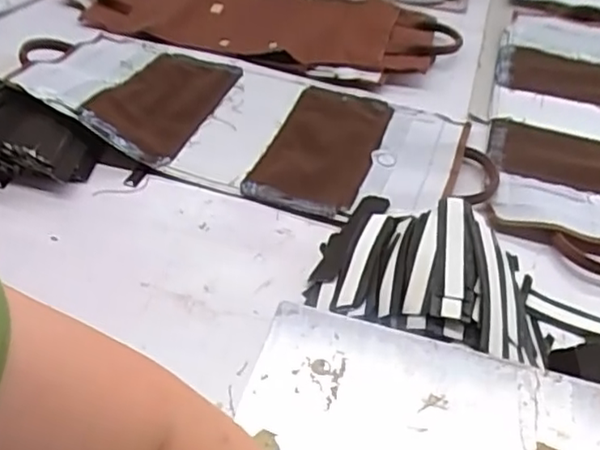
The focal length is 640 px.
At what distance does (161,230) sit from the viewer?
0.626 meters

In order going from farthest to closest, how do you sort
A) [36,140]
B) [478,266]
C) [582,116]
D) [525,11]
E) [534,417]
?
[525,11] → [582,116] → [36,140] → [478,266] → [534,417]

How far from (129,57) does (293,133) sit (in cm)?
25.3

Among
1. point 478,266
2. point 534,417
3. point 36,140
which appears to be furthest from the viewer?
point 36,140

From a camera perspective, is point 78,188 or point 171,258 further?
point 78,188

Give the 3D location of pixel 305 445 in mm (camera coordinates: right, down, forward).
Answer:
(3, 121, 352)

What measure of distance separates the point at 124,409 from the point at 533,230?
0.521 metres

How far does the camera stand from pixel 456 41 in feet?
2.952

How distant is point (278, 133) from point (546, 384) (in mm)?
448

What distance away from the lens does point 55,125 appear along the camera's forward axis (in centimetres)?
66.4

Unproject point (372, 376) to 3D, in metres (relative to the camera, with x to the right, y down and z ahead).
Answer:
(0.043, 0.090, 0.378)

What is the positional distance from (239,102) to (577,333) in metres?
0.453

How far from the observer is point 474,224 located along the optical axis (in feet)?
1.965

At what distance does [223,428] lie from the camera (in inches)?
10.83

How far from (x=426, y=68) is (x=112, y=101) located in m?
0.422

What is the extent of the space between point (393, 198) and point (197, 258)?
8.76 inches

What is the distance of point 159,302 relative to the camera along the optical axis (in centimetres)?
56.2

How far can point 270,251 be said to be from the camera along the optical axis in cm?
62.7

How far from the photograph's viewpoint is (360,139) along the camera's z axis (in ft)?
2.482

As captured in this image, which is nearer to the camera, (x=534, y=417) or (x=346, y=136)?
(x=534, y=417)

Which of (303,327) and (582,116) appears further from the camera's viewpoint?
(582,116)

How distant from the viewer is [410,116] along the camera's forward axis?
802mm

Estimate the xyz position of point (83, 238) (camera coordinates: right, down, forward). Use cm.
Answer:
(-20.9, 1.3, 61.0)
